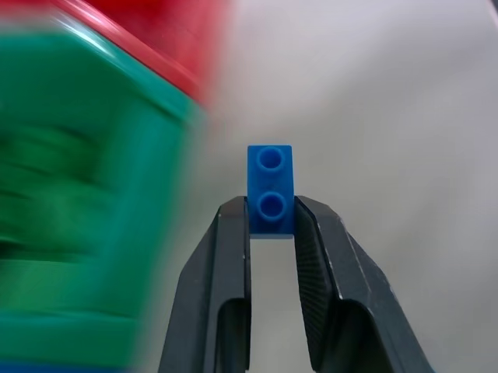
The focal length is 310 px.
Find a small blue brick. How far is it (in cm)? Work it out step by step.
Pixel: (270, 178)
Endpoints: (270, 145), (270, 235)
Size in the image = 235 - 145 = 90 px
True size: about 2.9 cm
Depth = focal length * true size / size in the image = 310 * 2.9 / 90 = 10.0 cm
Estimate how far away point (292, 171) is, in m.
0.097
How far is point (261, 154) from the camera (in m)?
0.097
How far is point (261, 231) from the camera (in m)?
0.092
